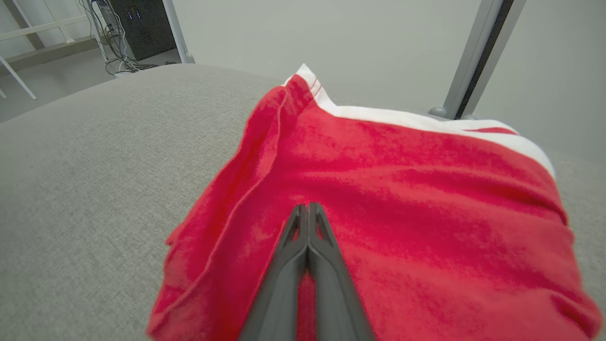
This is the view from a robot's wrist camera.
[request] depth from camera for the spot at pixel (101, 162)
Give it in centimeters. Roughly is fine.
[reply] 22 cm
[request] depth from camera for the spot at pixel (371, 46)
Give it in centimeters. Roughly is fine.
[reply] 56 cm
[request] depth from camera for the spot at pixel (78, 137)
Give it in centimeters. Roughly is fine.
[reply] 25 cm
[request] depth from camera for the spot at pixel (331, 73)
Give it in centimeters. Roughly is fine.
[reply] 66 cm
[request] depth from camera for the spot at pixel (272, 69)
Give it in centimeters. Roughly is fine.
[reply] 78 cm
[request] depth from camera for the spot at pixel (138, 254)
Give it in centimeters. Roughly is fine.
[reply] 15 cm
